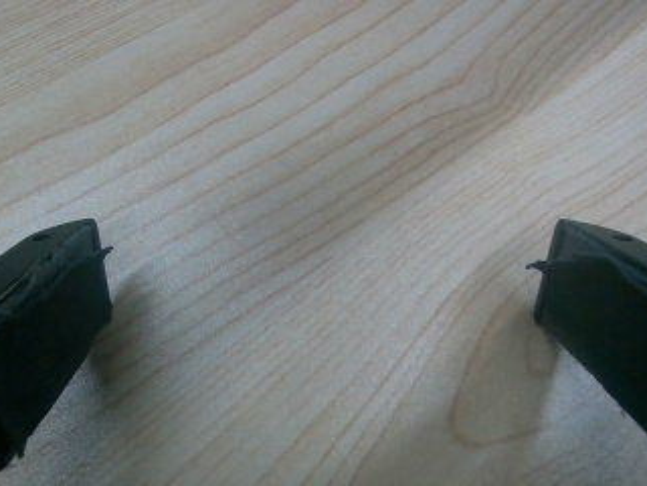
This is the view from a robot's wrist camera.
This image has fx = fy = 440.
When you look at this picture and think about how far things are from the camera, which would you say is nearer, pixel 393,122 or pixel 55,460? pixel 55,460
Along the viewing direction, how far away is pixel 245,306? approximately 10.5 centimetres
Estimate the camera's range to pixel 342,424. approximately 9.8 centimetres
